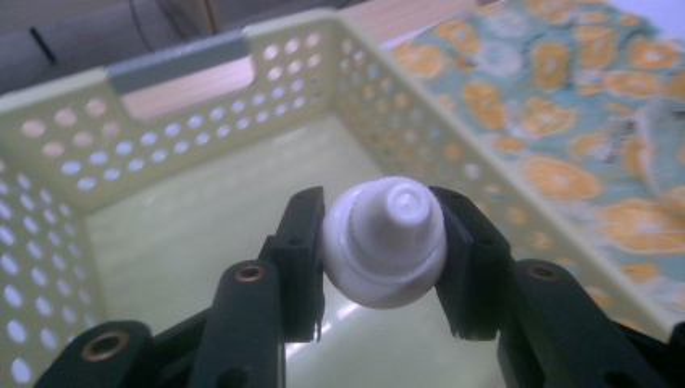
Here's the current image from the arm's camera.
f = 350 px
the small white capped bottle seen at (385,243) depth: 7.3 centimetres
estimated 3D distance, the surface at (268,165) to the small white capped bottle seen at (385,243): 19.3 centimetres
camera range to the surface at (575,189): 25.1 centimetres
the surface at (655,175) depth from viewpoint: 25.9 centimetres
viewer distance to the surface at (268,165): 25.4 centimetres
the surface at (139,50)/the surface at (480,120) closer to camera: The surface at (480,120)
